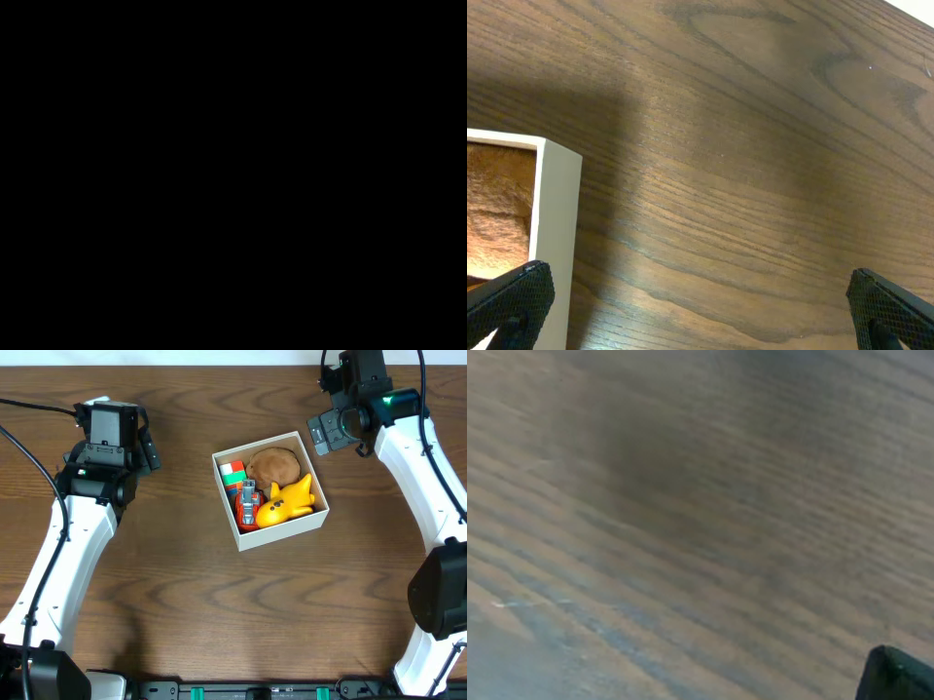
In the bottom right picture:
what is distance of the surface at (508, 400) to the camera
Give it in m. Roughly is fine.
~0.31 m.
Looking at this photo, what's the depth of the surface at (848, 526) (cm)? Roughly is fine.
~32 cm.
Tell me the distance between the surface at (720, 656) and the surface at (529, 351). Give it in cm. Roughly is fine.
~19 cm.
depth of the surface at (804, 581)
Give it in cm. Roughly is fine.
~31 cm.
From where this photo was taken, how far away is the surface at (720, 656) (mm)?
~298 mm.
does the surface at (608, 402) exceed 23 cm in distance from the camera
Yes.
